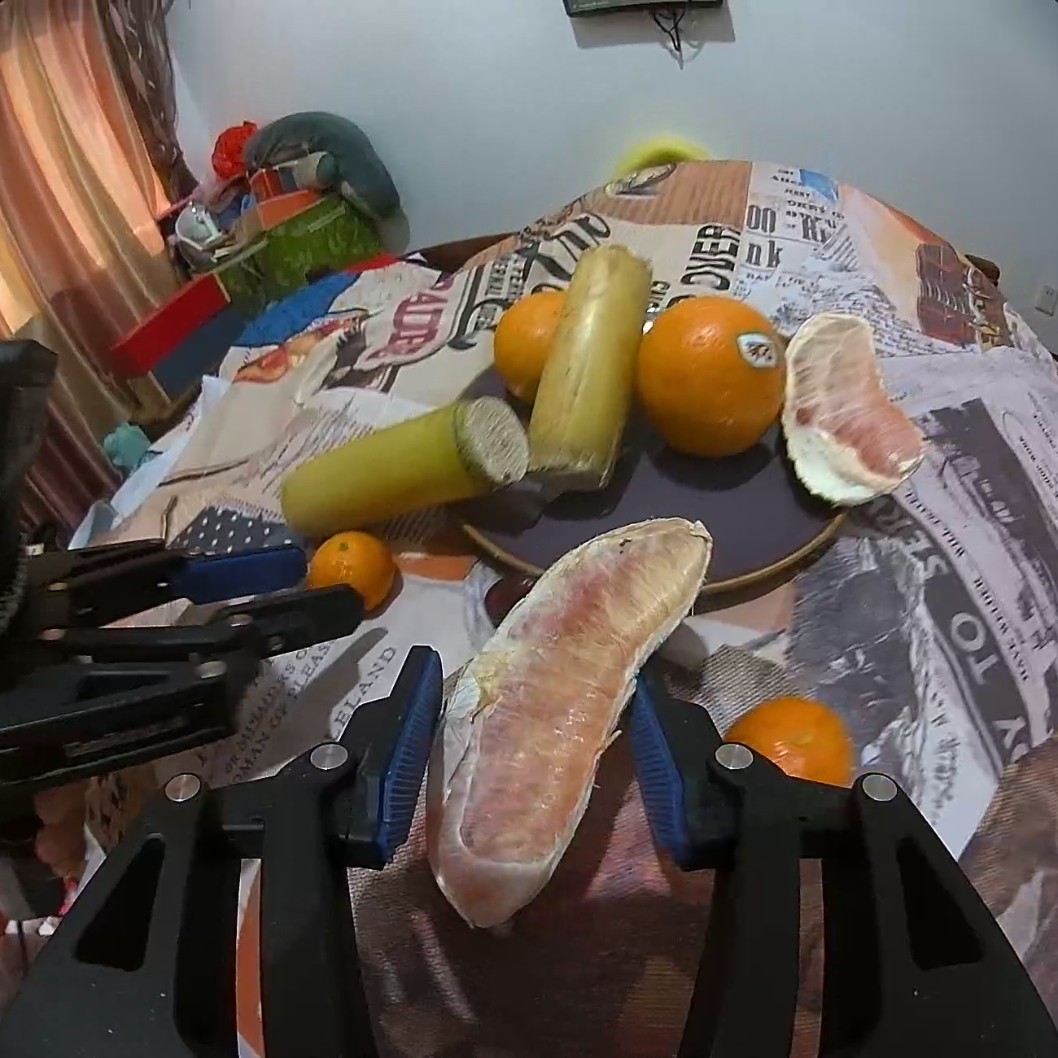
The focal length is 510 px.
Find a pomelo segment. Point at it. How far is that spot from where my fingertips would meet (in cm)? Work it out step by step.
Where the fingertips would meet: pixel (529, 679), depth: about 12.9 cm
Pomelo segment: pixel (533, 710), depth: about 10.2 cm
Ahead = object depth - fingertip depth = 10.2 - 12.9 = -2.7 cm
Right of the fingertips: about 0.1 cm
Down from the fingertips: about -0.1 cm
Total distance = sqrt(ahead^2 + right^2 + down^2) = sqrt((-2.7)^2 + 0.1^2 + (-0.1)^2) = 2.7 cm
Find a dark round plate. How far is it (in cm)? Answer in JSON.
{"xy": [764, 523], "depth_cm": 17.0}
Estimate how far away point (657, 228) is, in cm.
41.4
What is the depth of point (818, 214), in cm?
38.4
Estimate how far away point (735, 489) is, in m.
0.190
